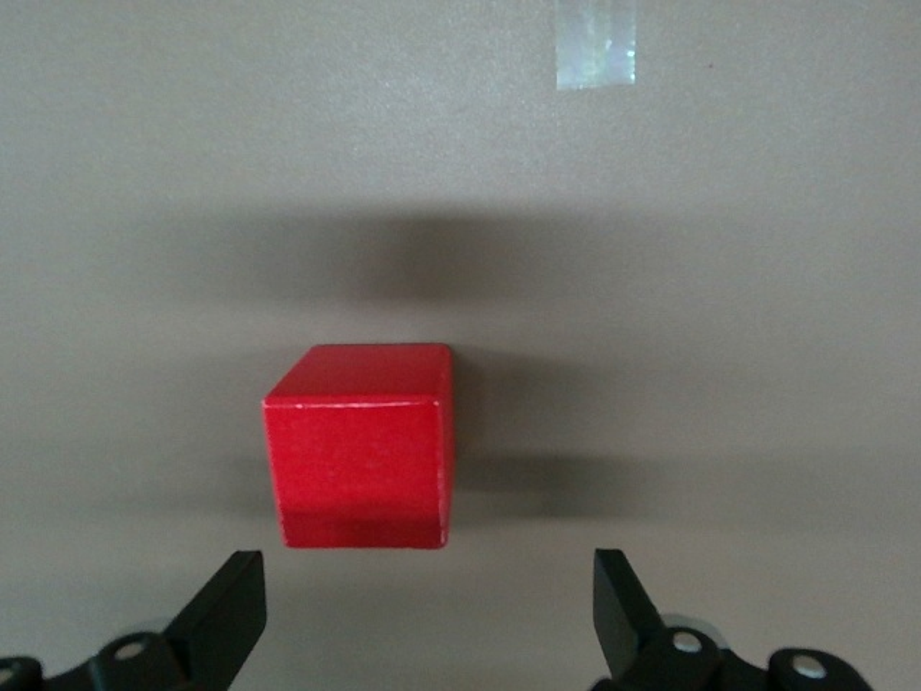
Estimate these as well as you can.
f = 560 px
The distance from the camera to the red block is fifteen centimetres.
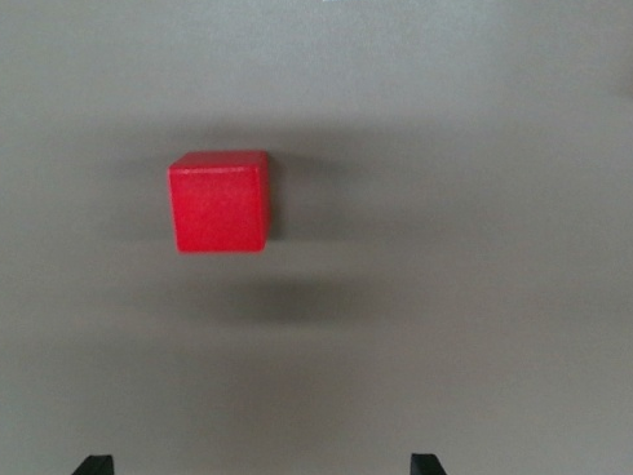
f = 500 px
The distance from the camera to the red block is twenty-seven centimetres.
